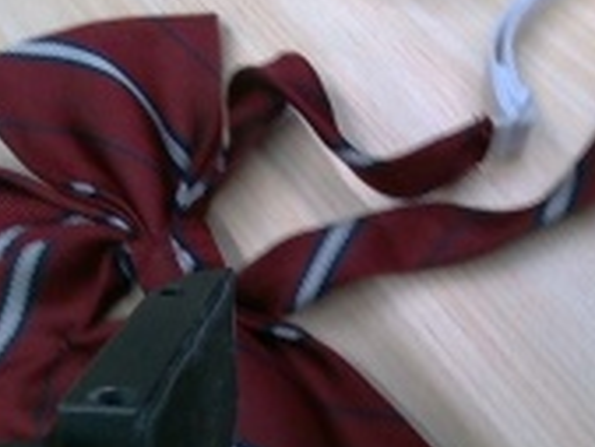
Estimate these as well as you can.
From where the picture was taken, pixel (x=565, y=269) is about sixteen centimetres away.
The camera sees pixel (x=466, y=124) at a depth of seventeen centimetres.
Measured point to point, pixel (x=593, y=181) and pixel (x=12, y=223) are thirteen centimetres apart.
